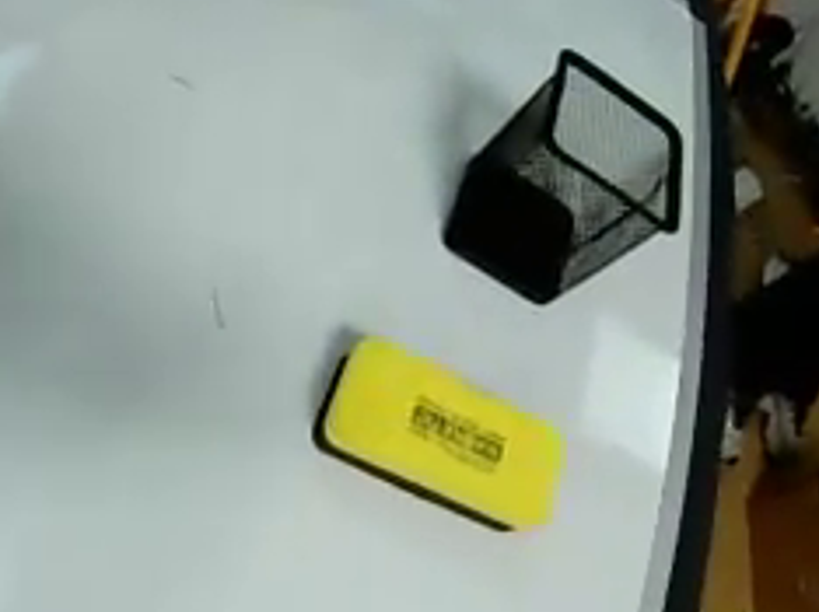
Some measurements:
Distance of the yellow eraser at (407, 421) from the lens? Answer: Looking through the camera, the yellow eraser at (407, 421) is about 30.0 cm away.
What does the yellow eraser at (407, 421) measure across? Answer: To grasp the yellow eraser at (407, 421), the gripper must open about 5.1 cm.
